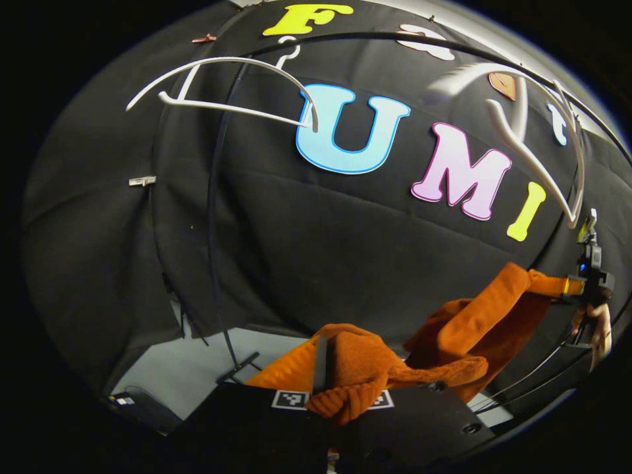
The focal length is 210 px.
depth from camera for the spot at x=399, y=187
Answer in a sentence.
From the viewpoint of this photo, the spot at x=399, y=187 is 60.9 cm away.
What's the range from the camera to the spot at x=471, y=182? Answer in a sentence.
The camera sees the spot at x=471, y=182 at a depth of 54.0 cm.
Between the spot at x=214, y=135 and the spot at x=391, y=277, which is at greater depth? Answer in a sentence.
Seen from the camera, of the spot at x=214, y=135 and the spot at x=391, y=277 the further one is the spot at x=391, y=277.
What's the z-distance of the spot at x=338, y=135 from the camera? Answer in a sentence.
Seen from the camera, the spot at x=338, y=135 lies at a depth of 55.4 cm.
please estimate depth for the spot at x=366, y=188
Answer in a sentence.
The picture puts the spot at x=366, y=188 at a depth of 62.3 cm.
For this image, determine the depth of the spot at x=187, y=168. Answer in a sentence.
Looking through the camera, the spot at x=187, y=168 is about 60.9 cm away.
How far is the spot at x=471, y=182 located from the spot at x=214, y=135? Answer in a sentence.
A string stretched from the spot at x=471, y=182 to the spot at x=214, y=135 would measure 87.5 cm.
